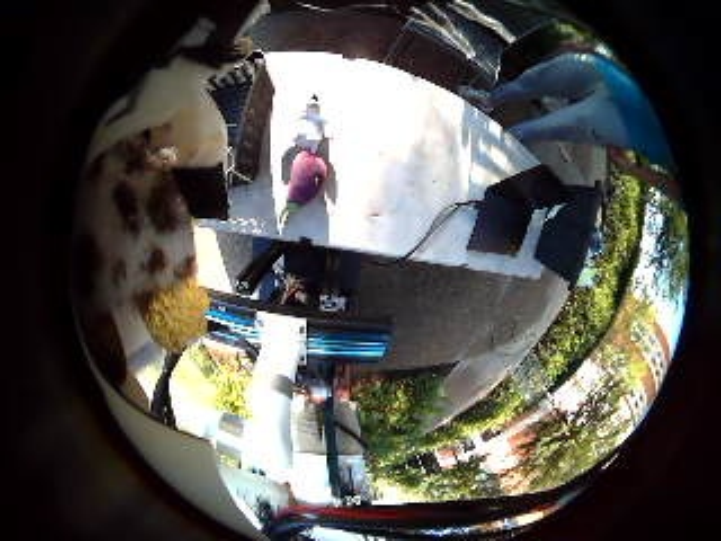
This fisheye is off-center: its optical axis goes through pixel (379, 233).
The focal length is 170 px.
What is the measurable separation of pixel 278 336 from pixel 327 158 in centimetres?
47.8

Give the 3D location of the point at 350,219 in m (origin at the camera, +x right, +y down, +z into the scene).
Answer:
(-0.078, -0.089, 0.499)

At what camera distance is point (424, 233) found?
1.830 ft

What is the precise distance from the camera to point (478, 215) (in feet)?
1.84

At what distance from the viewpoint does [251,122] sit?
270 mm

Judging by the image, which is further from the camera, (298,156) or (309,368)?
(309,368)

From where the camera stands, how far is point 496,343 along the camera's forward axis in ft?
6.32

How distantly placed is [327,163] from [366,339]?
19.34 inches

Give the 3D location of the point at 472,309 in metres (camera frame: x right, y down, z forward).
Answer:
(0.954, 0.598, 1.504)

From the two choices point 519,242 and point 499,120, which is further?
point 499,120

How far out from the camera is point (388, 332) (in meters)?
0.44

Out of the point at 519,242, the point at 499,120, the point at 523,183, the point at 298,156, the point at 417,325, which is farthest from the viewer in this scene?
the point at 417,325

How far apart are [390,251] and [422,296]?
35.11 inches

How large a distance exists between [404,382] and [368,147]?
2.27m

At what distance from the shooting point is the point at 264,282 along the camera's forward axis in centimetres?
69.9

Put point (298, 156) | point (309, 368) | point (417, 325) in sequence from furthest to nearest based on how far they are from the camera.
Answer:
point (417, 325) > point (309, 368) > point (298, 156)

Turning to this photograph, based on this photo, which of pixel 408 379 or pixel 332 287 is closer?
pixel 332 287

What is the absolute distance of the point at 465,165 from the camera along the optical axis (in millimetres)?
491

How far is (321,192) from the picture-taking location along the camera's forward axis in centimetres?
45.3

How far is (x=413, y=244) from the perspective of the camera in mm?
568

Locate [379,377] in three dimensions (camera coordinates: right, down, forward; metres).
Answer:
(0.037, 1.452, 1.652)

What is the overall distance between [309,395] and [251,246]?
93.4cm

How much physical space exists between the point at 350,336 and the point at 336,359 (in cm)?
11.3
